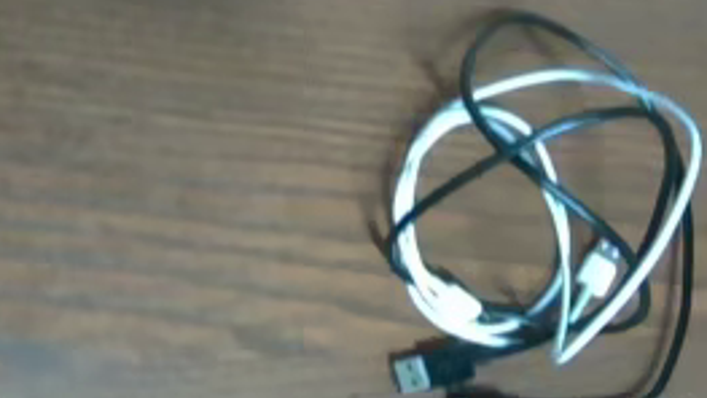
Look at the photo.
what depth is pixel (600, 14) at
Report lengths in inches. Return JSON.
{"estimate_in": 16.7}
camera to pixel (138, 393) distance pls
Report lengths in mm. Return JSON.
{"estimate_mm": 306}
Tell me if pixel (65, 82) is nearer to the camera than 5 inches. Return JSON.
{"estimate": false}
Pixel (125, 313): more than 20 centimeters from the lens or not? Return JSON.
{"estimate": true}
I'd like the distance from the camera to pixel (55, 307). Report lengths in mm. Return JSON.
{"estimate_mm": 298}
